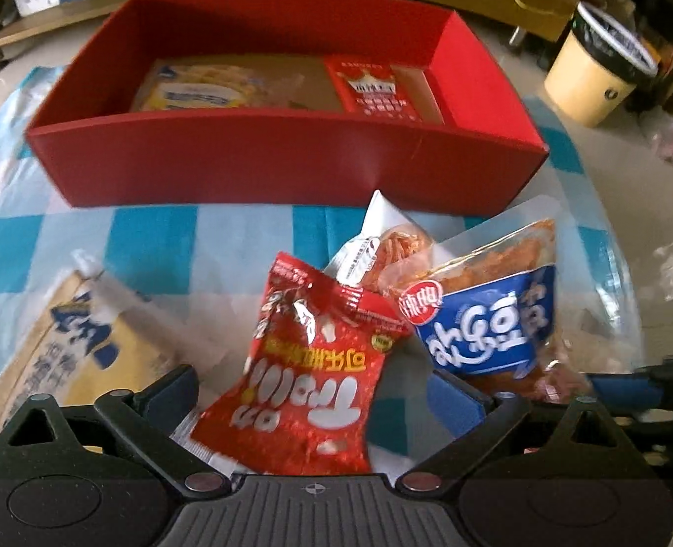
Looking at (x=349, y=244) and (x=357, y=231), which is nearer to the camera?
(x=349, y=244)

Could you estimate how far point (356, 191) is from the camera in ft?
0.670

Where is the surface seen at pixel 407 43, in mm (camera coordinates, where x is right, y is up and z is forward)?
(66, 206, 281)

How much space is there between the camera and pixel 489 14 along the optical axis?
655mm

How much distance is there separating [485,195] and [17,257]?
0.295 metres

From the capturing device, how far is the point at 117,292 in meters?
0.166

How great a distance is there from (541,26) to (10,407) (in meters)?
1.087

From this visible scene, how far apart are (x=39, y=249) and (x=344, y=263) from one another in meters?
0.186

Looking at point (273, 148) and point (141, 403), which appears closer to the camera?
point (141, 403)

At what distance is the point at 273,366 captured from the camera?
0.494 ft

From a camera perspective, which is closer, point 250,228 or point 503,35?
point 250,228

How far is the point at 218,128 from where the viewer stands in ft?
0.500

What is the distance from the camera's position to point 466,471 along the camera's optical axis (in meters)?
0.062

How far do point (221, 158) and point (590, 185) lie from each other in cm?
31.1

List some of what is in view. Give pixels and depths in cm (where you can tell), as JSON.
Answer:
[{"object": "yellow packet", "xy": [197, 92], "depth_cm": 20.4}, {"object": "red card", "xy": [380, 90], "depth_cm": 26.0}, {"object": "red snack packet", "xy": [311, 374]}, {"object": "cream bin", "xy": [598, 72], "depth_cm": 61.2}, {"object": "open red box", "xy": [286, 171], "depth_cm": 18.5}]

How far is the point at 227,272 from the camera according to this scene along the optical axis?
18.8cm

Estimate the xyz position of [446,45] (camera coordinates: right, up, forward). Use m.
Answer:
(0.098, 0.199, 0.268)

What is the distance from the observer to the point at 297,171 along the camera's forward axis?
0.185 metres
